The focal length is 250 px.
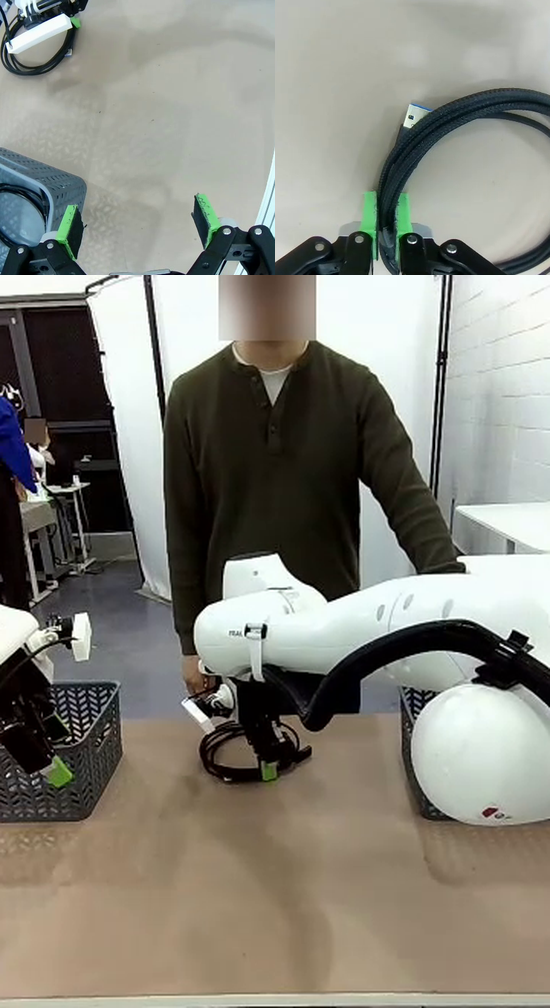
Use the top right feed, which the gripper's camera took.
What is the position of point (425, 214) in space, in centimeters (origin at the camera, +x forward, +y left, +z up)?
(16.0, -0.9, -5.2)

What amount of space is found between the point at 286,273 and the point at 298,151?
0.263 ft

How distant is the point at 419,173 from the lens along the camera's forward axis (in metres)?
0.147

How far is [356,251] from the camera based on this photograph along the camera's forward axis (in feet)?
0.292

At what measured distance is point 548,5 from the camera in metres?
0.112

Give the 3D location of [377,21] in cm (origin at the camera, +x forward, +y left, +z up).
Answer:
(11.3, 1.7, 5.8)

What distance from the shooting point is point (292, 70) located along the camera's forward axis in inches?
4.69

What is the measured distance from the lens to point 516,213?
0.167 metres

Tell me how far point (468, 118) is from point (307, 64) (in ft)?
0.292

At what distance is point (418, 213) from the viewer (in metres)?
0.159

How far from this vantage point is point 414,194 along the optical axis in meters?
0.153

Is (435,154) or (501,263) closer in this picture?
(435,154)

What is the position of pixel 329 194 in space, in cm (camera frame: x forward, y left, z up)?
(15.0, 5.3, -3.6)

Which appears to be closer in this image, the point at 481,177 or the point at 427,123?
the point at 427,123

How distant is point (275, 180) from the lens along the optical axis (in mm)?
144

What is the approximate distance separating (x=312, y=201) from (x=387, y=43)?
111 millimetres

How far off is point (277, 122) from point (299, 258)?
0.082 metres

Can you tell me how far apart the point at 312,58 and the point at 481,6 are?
0.303 ft

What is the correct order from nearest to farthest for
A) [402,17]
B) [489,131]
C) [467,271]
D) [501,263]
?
1. [467,271]
2. [402,17]
3. [489,131]
4. [501,263]

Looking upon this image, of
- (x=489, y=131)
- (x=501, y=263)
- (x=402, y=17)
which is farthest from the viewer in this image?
(x=501, y=263)

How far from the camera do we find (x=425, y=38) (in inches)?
4.63

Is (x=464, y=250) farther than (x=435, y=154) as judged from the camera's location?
No

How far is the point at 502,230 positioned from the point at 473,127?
9.2 centimetres
